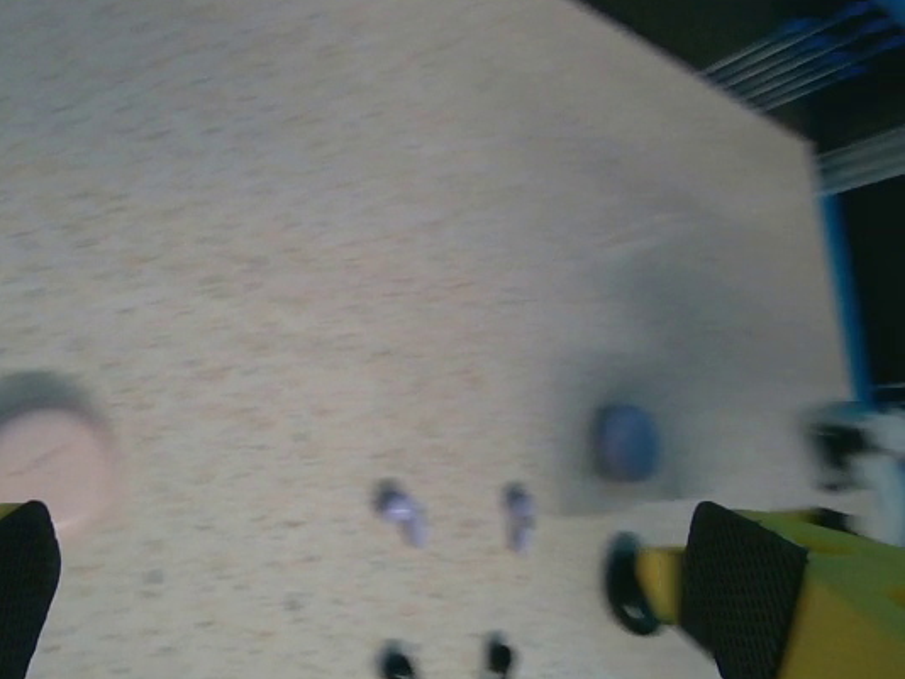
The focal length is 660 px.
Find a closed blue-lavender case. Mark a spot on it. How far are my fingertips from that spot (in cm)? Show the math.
Where the fingertips would meet: at (371, 540), depth: about 9.3 cm
Closed blue-lavender case: at (627, 441), depth: about 41.5 cm
Ahead = object depth - fingertip depth = 41.5 - 9.3 = 32.2 cm
Right of the fingertips: about 16.6 cm
Down from the fingertips: about 5.6 cm
Straight-line distance = sqrt(ahead^2 + right^2 + down^2) = sqrt(32.2^2 + 16.6^2 + 5.6^2) = 36.7 cm
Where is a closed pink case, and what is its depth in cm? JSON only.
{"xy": [43, 459], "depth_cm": 22.7}
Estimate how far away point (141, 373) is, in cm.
27.1
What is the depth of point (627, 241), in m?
0.49
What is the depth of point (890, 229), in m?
0.73
